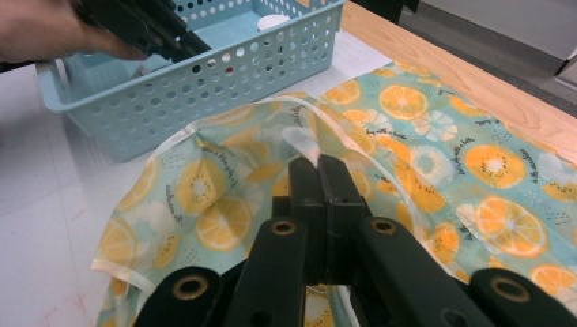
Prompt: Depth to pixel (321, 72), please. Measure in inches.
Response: I'd estimate 14.4 inches.

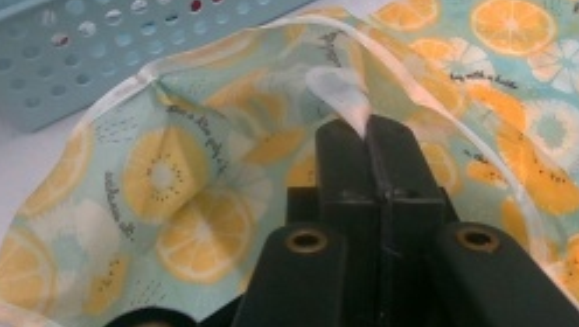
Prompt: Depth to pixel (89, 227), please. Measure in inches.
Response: I'd estimate 8.1 inches.

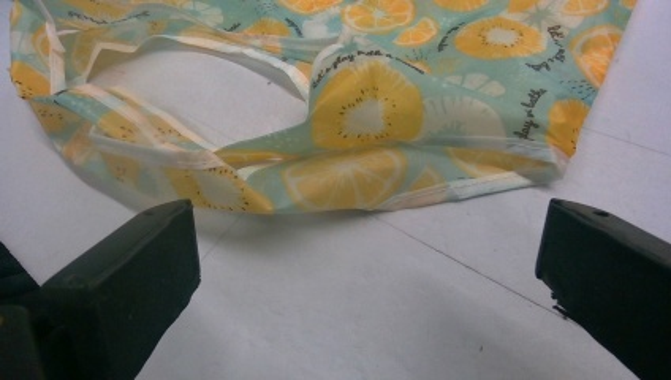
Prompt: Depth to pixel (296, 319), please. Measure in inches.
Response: I'd estimate 5.3 inches.

